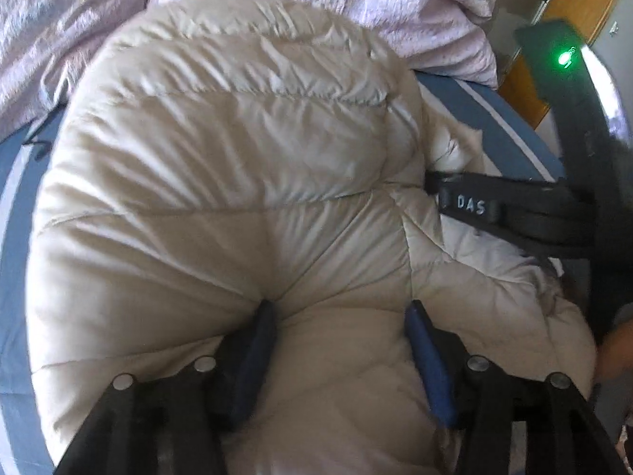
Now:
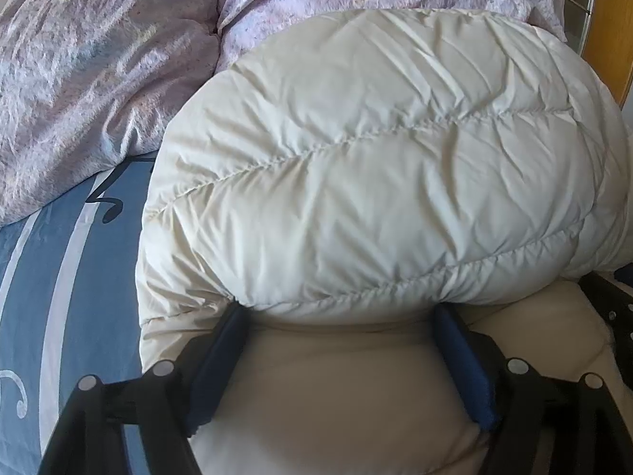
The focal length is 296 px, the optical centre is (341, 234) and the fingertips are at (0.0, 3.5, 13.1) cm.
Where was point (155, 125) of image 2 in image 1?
[83, 76]
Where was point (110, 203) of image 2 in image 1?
[42, 144]
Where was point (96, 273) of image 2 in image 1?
[27, 203]
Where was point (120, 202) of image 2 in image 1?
[50, 143]
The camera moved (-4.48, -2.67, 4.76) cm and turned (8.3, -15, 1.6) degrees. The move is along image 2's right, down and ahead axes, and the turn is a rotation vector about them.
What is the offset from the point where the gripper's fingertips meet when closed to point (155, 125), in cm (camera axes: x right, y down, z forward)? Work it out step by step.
Same point in image 1: (83, 76)
Lens distortion: too large to triangulate
Estimated depth ~ 24.3 cm
Right of the camera ~ -18.9 cm
Down from the camera ~ -11.1 cm
Offset = (right, down, depth) - fingertips = (-18.9, -11.1, 24.3) - (0.0, 3.5, 13.1) = (-18.9, -14.6, 11.2) cm
Between the fingers? no
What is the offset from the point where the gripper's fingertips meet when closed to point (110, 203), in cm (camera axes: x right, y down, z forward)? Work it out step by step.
Same point in image 1: (42, 144)
Lens distortion: too large to triangulate
Estimated depth ~ 21.8 cm
Right of the camera ~ -22.2 cm
Down from the camera ~ -3.0 cm
Offset = (right, down, depth) - fingertips = (-22.2, -3.0, 21.8) - (0.0, 3.5, 13.1) = (-22.2, -6.5, 8.7) cm
Between the fingers? no
